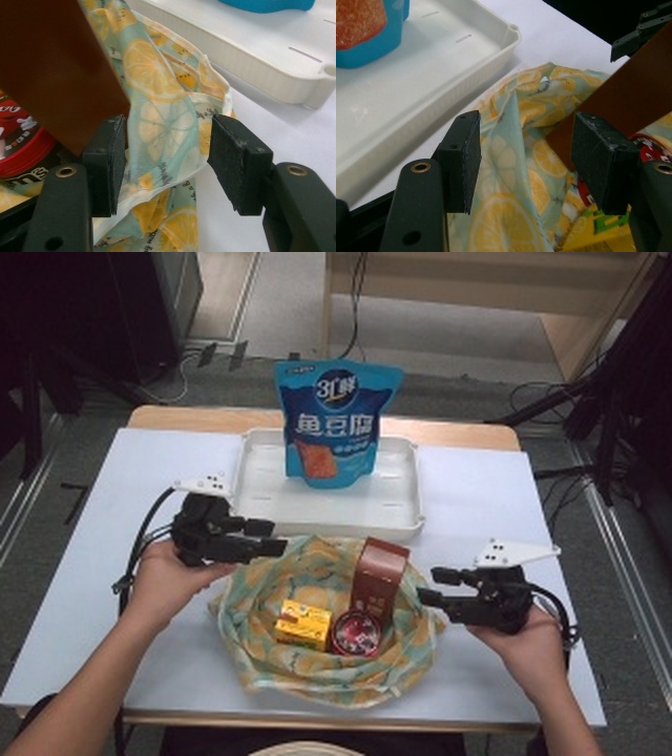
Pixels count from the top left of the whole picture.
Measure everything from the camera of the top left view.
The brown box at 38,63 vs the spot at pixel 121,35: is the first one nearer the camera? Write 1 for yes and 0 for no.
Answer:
1
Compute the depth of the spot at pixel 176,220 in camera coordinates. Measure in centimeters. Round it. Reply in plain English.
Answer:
The spot at pixel 176,220 appears at a camera distance of 15 cm.
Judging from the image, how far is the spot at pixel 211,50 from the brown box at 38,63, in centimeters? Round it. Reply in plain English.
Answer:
The estimated distance from the brown box at 38,63 to the spot at pixel 211,50 is 19 cm.
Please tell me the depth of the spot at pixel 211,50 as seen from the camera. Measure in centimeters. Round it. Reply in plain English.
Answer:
The camera is separated from the spot at pixel 211,50 by 24 cm.
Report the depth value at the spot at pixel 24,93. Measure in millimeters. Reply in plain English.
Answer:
The distance between the lens and the spot at pixel 24,93 is 102 mm.
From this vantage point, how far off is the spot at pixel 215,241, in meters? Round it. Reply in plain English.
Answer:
The range from the camera to the spot at pixel 215,241 is 0.15 m.
